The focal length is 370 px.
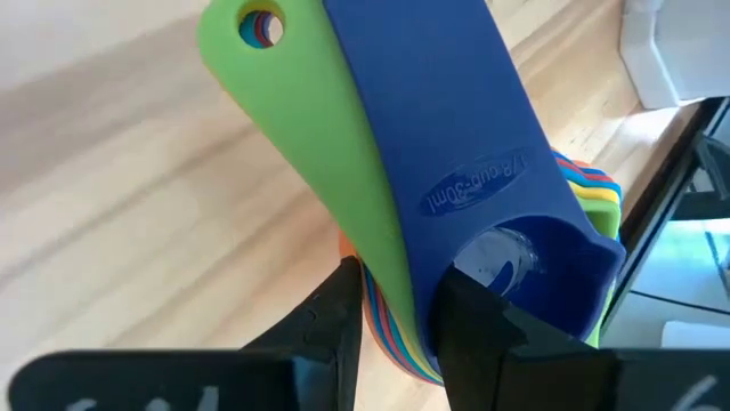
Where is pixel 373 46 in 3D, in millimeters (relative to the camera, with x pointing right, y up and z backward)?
(3, 33, -77)

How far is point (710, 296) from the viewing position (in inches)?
95.20

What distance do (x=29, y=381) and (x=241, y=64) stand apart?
62mm

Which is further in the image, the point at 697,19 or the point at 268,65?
the point at 697,19

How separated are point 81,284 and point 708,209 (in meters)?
0.52

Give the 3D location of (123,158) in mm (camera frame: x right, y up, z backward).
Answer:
(-89, 18, -139)

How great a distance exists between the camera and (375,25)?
7.7 centimetres

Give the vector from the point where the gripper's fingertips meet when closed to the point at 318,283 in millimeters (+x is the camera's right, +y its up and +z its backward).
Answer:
(-30, -18, -67)

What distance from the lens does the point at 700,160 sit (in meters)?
0.35

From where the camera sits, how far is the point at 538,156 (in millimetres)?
86

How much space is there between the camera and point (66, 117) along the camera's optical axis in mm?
130

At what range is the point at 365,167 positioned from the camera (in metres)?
0.08

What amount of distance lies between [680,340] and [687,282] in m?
0.44

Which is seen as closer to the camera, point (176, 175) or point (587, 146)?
point (176, 175)

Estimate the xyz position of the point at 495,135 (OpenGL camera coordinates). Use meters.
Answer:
(0.031, 0.016, -0.083)

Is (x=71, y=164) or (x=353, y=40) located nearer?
(x=353, y=40)

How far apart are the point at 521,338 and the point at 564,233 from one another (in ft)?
0.16

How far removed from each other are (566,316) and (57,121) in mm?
180

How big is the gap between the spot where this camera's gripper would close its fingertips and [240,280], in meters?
0.08

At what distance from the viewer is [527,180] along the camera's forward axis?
0.284ft

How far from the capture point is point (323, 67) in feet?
0.25

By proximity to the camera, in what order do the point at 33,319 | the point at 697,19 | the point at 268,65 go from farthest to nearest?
the point at 697,19 → the point at 33,319 → the point at 268,65

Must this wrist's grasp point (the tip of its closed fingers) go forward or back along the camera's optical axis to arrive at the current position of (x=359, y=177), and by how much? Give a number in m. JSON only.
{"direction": "back", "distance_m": 0.028}

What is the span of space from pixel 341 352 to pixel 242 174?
117 millimetres

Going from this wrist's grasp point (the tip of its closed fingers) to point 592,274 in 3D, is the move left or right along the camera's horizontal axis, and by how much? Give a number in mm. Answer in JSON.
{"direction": "right", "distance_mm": 54}

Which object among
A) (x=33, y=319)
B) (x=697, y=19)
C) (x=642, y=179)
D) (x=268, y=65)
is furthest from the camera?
(x=642, y=179)

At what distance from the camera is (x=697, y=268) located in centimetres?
233.2
